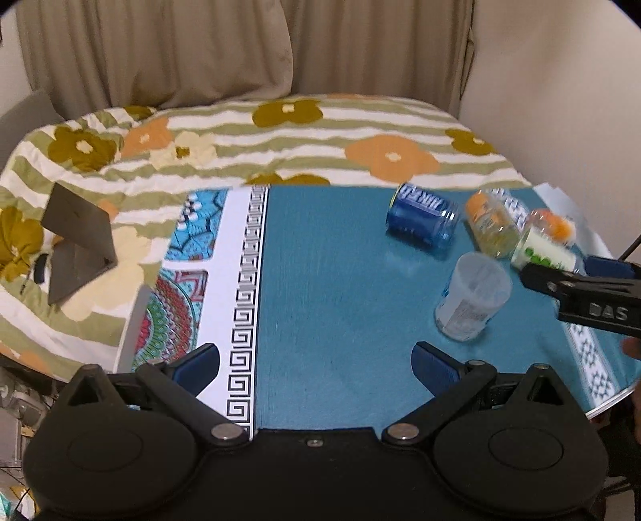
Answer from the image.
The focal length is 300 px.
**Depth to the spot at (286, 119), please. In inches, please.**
38.2 inches

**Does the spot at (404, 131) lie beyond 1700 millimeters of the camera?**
no

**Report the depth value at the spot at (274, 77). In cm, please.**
108.1 centimeters

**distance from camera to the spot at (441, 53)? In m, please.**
1.095 meters

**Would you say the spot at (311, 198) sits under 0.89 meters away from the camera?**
yes

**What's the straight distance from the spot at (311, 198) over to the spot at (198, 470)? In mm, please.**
413 millimeters

